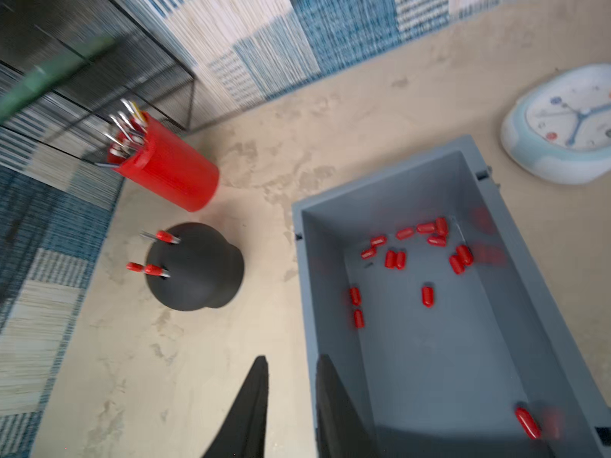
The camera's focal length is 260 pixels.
[request] Depth order question: does point (261,427) come after point (101,388) going away from the camera? Return a boolean.
[reply] false
[request] Depth order question: does point (158,430) come after point (72,350) going away from the camera? Return a boolean.
[reply] false
[request] Depth order question: does point (242,83) come after point (532,273) going away from the camera? Return a boolean.
[reply] true
[request] So how far away from us is point (516,70) in this picture (cm)? Roughly is fine.
[reply] 33
